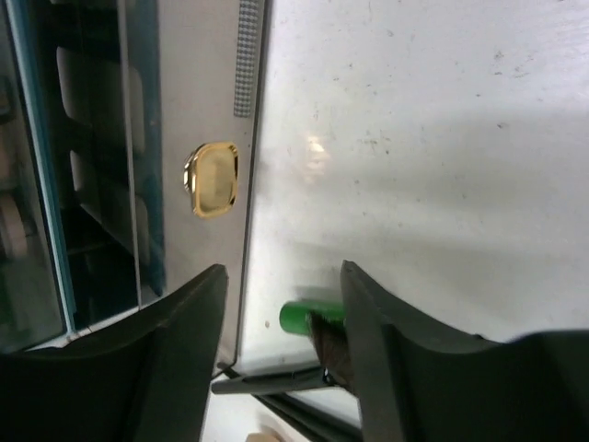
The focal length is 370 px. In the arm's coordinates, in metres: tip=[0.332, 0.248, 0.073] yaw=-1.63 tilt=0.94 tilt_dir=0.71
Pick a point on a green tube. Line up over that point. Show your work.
Green tube: pixel (293, 312)
Spot straight below the gripper: (351, 244)
Gap right in the image ≈ -0.030 m
Gap up in the image ≈ -0.043 m
Image right, in the arm's axes = (cos(yaw), sin(yaw)) = (cos(-1.63), sin(-1.63)) = (-0.059, -0.998)
Image up, in the arm's axes = (-sin(yaw), cos(yaw)) = (0.998, -0.059)
Move = gap right × image right + gap up × image up = -0.030 × (-0.059, -0.998) + (-0.043) × (0.998, -0.059) = (-0.041, 0.032) m
New position = tip + move = (0.332, 0.248) + (-0.041, 0.032) = (0.291, 0.280) m
Distance to move = √((-0.041)² + 0.032²) = 0.052 m
Lined up before the move (within 0.02 m)? 0.052 ≥ 0.02, so no
